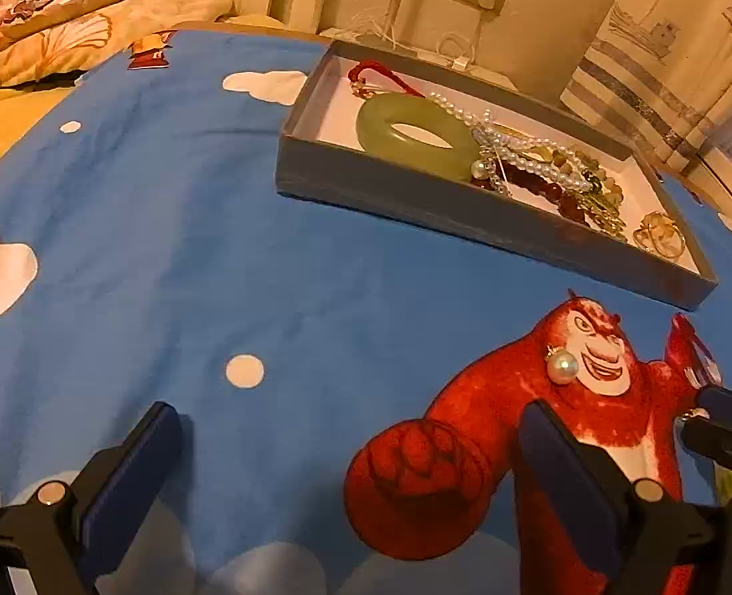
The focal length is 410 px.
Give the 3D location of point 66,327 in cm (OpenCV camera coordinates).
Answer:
(-10.6, 1.1, 11.7)

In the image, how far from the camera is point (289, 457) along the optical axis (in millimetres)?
116

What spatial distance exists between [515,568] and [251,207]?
0.18 m

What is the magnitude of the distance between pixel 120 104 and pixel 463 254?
224mm

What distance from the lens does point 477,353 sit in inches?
6.27

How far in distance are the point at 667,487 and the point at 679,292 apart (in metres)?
0.14

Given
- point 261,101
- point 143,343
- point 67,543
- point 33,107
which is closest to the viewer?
point 67,543

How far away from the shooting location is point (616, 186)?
0.29m

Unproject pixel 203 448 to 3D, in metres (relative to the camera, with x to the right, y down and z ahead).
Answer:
(-0.048, 0.045, 0.110)

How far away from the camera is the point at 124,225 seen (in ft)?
0.50

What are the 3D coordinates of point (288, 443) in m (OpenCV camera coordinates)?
(-0.024, 0.045, 0.119)

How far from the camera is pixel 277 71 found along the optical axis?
0.27 m

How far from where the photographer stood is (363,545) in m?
0.10

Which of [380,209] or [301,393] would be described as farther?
[380,209]

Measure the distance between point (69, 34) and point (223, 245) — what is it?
735 mm

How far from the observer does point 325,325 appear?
5.88 inches

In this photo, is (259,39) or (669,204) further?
(259,39)

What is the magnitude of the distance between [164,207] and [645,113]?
35.91 inches

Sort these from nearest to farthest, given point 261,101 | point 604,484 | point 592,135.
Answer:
point 604,484, point 261,101, point 592,135

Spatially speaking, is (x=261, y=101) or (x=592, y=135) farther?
(x=592, y=135)

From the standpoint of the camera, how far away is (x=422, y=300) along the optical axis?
0.553ft

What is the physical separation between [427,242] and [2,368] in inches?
7.39

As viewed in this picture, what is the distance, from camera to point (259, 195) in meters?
0.18
